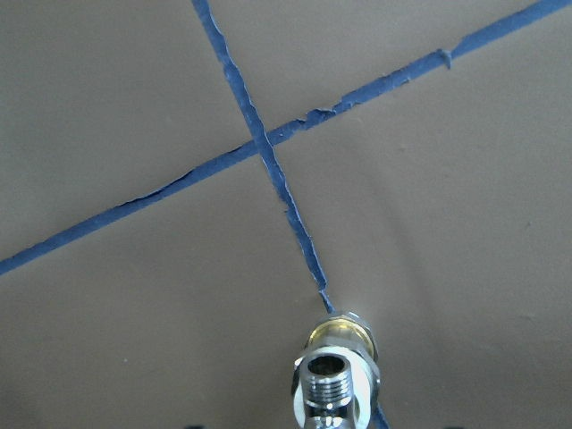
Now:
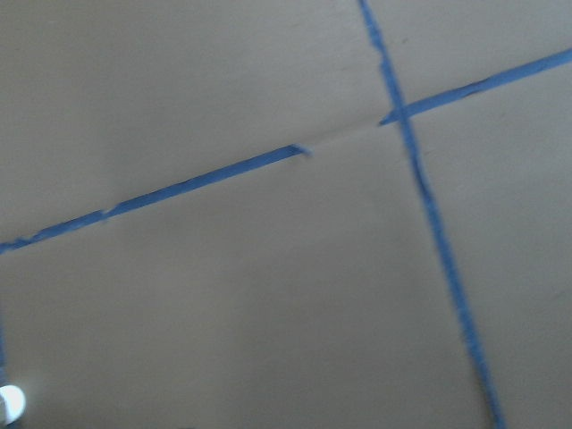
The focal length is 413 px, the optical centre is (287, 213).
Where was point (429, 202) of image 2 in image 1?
out of view
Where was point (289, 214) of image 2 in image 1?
out of view
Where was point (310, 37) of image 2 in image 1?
out of view
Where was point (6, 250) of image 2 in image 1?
[294, 133]
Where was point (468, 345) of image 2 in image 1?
out of view
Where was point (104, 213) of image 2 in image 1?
[443, 54]
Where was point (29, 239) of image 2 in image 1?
[328, 111]
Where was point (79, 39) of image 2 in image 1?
out of view
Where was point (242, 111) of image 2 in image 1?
out of view
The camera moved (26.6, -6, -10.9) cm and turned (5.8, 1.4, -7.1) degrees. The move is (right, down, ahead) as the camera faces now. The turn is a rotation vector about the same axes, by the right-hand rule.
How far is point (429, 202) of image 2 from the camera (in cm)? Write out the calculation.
Match in image 1: out of view, so can't triangulate
Depth ≈ 33.1 cm
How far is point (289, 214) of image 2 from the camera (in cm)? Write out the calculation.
Match in image 1: out of view, so can't triangulate
Depth ≈ 34.9 cm
